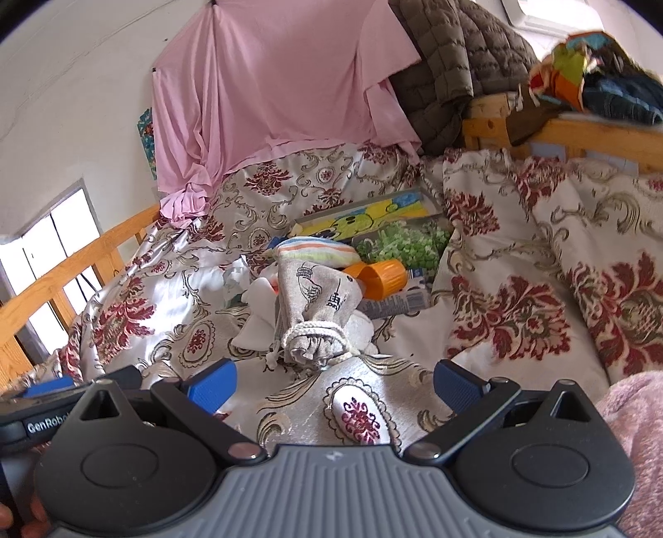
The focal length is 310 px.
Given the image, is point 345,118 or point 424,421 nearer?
point 424,421

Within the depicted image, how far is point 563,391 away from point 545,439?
0.028 metres

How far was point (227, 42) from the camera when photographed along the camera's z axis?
3.290 ft

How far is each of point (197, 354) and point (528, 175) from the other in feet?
2.011

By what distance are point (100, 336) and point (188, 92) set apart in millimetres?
1233

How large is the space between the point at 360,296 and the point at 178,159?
1.284 metres

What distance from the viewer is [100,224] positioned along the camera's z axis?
1371 mm

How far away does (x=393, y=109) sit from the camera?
0.919 meters

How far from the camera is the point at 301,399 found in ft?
0.820

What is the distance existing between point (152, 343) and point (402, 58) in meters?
1.091

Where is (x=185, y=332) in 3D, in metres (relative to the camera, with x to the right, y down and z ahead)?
(-0.243, 0.074, 0.454)

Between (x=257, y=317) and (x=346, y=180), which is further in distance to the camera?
(x=346, y=180)

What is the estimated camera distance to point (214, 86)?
1088mm

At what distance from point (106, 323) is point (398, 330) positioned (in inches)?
19.55

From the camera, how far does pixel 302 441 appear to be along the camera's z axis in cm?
22.0

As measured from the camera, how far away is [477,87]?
73.6 cm

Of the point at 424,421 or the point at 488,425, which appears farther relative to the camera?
the point at 424,421

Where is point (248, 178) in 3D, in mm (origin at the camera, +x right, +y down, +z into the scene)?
(-300, -376, 985)

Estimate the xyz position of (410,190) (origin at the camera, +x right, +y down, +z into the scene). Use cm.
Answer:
(19.6, -25.0, 75.5)

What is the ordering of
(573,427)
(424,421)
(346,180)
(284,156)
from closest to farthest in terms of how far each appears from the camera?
(573,427) < (424,421) < (346,180) < (284,156)

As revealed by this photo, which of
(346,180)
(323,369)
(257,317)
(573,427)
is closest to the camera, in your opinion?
(573,427)

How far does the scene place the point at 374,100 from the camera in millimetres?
931

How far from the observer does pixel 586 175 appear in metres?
0.331
